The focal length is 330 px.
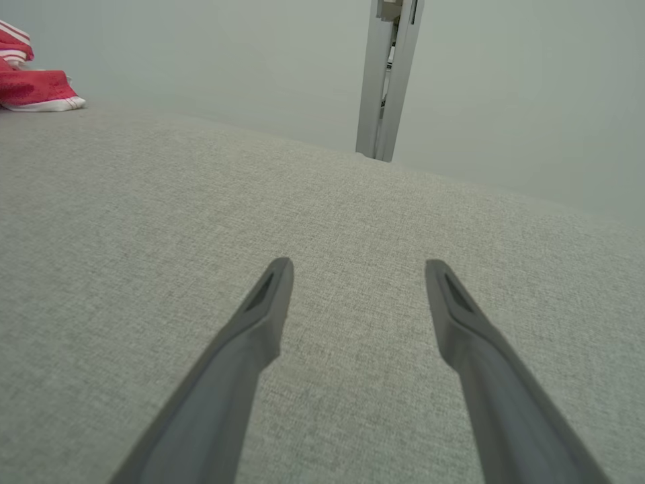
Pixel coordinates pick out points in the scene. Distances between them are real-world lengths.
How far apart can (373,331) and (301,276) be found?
5.1cm

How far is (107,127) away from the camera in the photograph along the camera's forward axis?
33.8 centimetres

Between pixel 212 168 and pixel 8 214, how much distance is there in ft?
0.43

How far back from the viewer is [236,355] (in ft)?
0.24

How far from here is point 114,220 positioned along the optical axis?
21.6 centimetres

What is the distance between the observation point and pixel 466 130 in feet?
1.80

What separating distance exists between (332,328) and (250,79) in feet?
2.00

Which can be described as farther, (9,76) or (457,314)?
(9,76)

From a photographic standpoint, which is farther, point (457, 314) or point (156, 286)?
point (156, 286)

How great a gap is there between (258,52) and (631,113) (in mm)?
614

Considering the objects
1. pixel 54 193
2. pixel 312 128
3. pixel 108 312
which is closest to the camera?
pixel 108 312

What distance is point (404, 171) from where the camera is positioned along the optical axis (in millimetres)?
321

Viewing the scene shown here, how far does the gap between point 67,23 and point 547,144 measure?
0.98 meters

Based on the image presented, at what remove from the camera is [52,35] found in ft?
2.46

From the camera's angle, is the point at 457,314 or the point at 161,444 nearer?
the point at 161,444

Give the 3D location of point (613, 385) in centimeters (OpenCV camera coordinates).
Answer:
(13.8, 6.8, 14.4)

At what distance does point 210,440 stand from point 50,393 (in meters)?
0.12

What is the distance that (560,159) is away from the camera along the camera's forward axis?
0.52 m

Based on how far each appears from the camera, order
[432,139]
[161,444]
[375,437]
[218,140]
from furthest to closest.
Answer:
1. [432,139]
2. [218,140]
3. [375,437]
4. [161,444]

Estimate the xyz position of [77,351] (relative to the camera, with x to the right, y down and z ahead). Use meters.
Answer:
(-0.105, 0.047, 0.148)

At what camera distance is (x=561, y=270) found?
20.7cm

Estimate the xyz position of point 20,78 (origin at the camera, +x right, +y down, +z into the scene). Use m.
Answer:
(-0.313, -0.169, 0.349)

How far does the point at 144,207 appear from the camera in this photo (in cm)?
22.9
